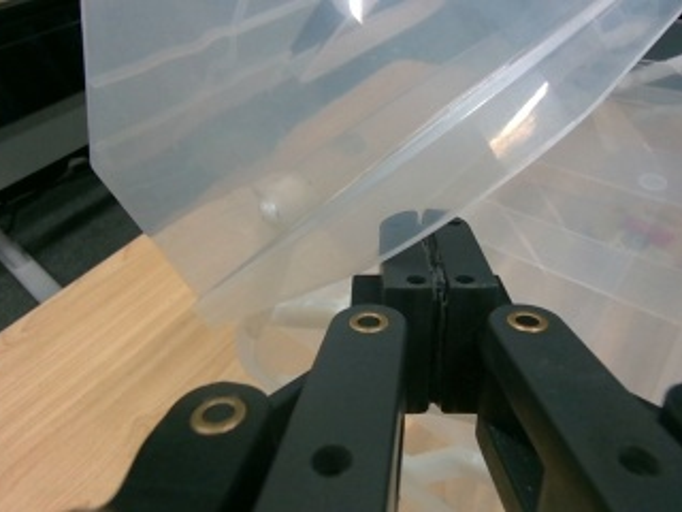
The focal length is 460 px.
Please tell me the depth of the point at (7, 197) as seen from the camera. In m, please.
1.792 meters.
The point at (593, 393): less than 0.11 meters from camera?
Yes.
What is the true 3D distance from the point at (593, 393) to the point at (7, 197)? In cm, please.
214.1 centimeters.
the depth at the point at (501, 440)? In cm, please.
7.4 centimeters.
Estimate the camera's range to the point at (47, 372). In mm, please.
353 millimeters.
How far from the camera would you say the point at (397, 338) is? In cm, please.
7.2 centimeters.
